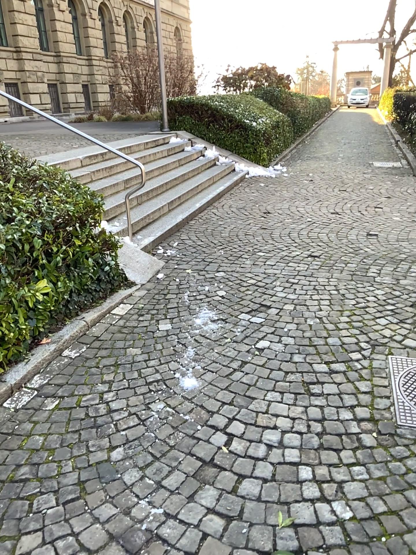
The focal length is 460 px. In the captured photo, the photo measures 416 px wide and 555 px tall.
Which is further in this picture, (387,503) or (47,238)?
(47,238)

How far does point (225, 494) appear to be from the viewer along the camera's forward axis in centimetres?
198

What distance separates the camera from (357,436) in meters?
2.29

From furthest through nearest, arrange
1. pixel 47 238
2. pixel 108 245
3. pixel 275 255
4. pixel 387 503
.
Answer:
pixel 275 255 > pixel 108 245 > pixel 47 238 > pixel 387 503

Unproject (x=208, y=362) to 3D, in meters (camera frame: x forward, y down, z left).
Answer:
(3.00, 0.59, -0.01)

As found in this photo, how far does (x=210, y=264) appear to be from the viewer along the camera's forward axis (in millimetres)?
4770

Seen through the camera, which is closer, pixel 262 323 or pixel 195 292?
pixel 262 323

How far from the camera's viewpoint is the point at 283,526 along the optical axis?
183cm

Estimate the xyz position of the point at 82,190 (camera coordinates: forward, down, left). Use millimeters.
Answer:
(4012, -705, 1092)

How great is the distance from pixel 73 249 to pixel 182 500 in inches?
87.6

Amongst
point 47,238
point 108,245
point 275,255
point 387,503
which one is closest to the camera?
point 387,503

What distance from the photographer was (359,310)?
143 inches

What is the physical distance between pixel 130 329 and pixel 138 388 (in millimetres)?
785

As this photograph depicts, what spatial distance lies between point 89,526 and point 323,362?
1.69 metres

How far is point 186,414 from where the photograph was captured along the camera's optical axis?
8.21 feet

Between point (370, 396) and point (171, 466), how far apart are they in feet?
3.91

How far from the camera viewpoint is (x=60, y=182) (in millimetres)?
3994

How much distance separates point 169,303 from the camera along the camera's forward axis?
12.8 ft

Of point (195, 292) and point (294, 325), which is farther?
point (195, 292)

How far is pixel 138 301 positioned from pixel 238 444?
1.96 meters

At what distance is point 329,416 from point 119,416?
3.73 feet

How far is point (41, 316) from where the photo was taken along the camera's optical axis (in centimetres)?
320

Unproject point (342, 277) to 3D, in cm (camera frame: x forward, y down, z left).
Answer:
(428, 6, -126)
